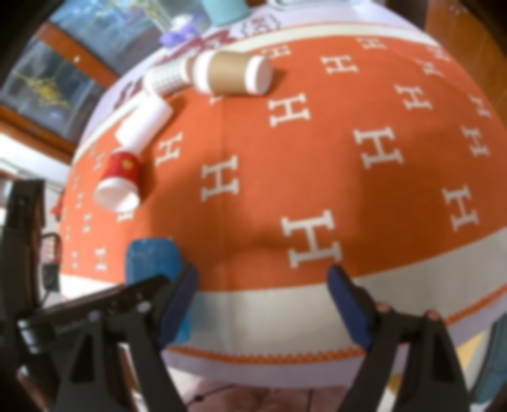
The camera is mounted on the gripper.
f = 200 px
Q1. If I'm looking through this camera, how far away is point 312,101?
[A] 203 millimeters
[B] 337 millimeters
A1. A

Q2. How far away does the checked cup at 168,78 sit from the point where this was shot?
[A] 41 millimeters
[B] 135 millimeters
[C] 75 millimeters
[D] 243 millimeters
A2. D

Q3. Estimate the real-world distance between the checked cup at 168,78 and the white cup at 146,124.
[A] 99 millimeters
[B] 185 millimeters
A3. A

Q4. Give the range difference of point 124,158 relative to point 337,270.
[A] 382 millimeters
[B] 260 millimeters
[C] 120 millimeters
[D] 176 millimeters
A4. C

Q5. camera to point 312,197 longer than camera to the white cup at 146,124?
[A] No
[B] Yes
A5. A

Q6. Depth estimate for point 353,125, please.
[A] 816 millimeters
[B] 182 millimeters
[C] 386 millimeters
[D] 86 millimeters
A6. B

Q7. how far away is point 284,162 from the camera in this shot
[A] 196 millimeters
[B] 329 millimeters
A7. A

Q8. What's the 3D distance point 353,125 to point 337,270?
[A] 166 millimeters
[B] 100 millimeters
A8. A

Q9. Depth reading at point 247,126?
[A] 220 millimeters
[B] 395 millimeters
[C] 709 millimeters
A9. A

